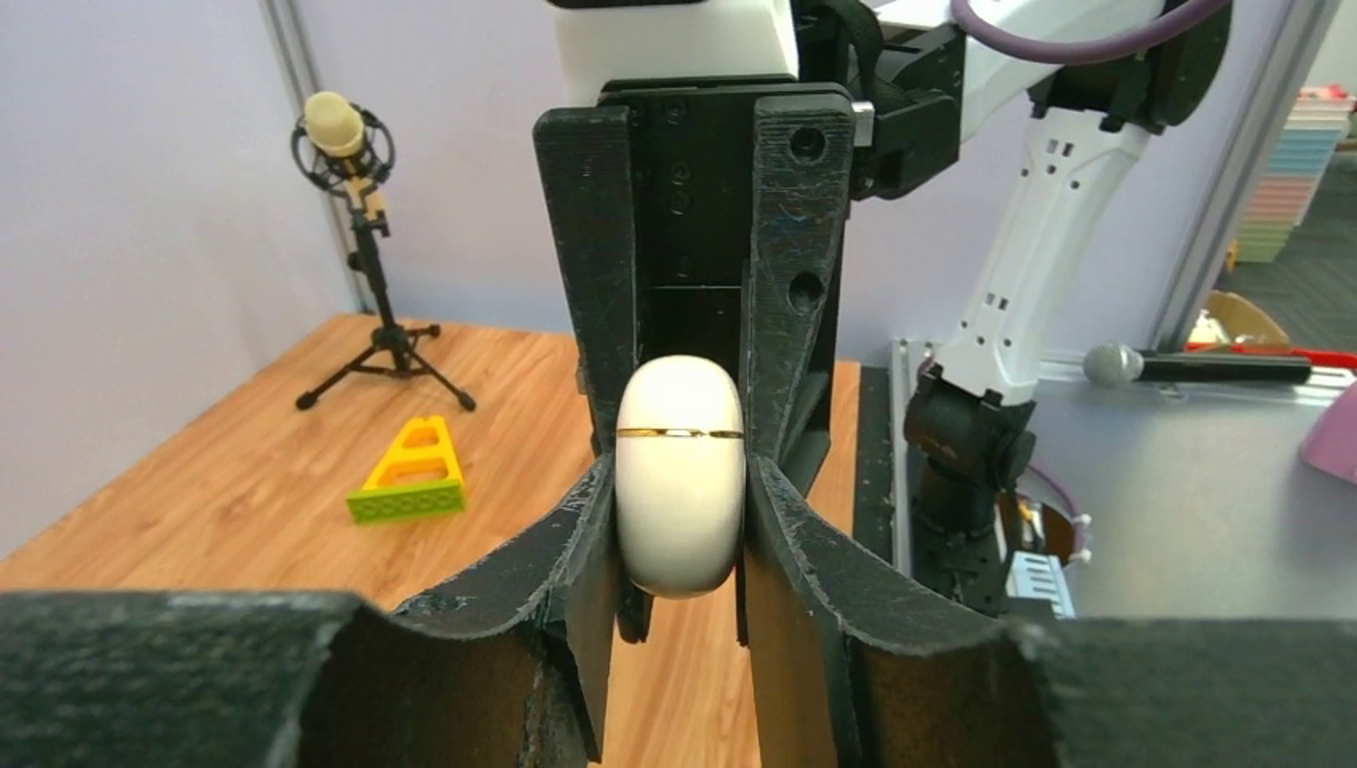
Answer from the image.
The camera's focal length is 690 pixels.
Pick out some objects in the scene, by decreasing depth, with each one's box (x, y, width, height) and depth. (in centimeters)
1. cardboard box: [1205, 291, 85, 56], 212.9 cm
2. black handheld microphone: [1083, 342, 229, 45], 74.1 cm
3. yellow plastic block: [347, 416, 119, 109], 66.3 cm
4. microphone on black tripod: [291, 91, 184, 320], 66.3 cm

